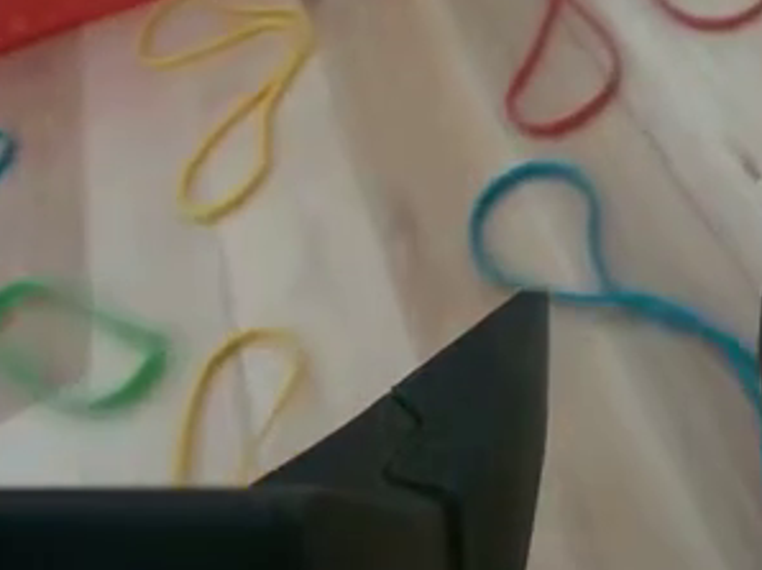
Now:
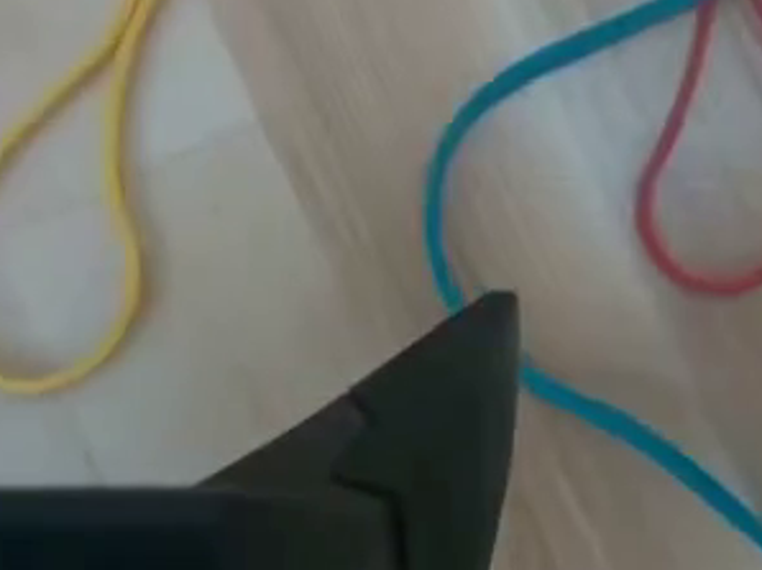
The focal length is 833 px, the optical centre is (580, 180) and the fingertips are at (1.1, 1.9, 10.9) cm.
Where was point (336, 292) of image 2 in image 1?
[350, 170]
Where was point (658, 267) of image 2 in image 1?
[516, 129]
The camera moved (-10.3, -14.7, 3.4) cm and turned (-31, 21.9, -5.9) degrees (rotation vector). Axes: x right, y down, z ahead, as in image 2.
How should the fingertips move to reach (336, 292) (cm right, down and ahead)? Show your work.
In image 1: (350, 170)
Lens distortion: small
With the camera's turn undone = (350, 170) rotated by (31, -21.9, 5.9) degrees = (-133, -471)
Disparity in y = -471 - 292 = -763 px
Pixels from centre = -471 - 180 = -651 px
Depth = (focal length × move down - pixels from centre × move ahead) / disparity = (833 × (-14.7) - (-651) × 3.4) / (-763) = (-12245.1 - (-2213.4)) / (-763) = -10031.7 / (-763) = 13.1 cm
Right of the camera = (x - centre x) × depth / focal length = (336 - 580) × 13.1 / 833 = -3.8 cm
Down from the camera = (y - centre y) × depth / focal length = (292 - 180) × 13.1 / 833 = 1.8 cm
From the fingertips = (right, down, depth) - fingertips = (-3.8, 1.8, 13.1) - (1.1, 1.9, 10.9) = (-4.9, -0.1, 2.2) cm
Would closing now pinch that exact spot? no
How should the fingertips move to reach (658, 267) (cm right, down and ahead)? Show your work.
In image 1: (516, 129)
Lens distortion: small
With the camera's turn undone = (516, 129) rotated by (31, -21.9, 5.9) degrees = (139, -473)
Disparity in y = -473 - 267 = -740 px
Pixels from centre = -473 - 180 = -653 px
Depth = (focal length × move down - pixels from centre × move ahead) / disparity = (833 × (-14.7) - (-653) × 3.4) / (-740) = (-12245.1 - (-2220.2)) / (-740) = -10024.9 / (-740) = 13.5 cm
Right of the camera = (x - centre x) × depth / focal length = (658 - 580) × 13.5 / 833 = 1.3 cm
Down from the camera = (y - centre y) × depth / focal length = (267 - 180) × 13.5 / 833 = 1.4 cm
From the fingertips = (right, down, depth) - fingertips = (1.3, 1.4, 13.5) - (1.1, 1.9, 10.9) = (0.2, -0.5, 2.6) cm
Would closing now pinch that exact spot? no
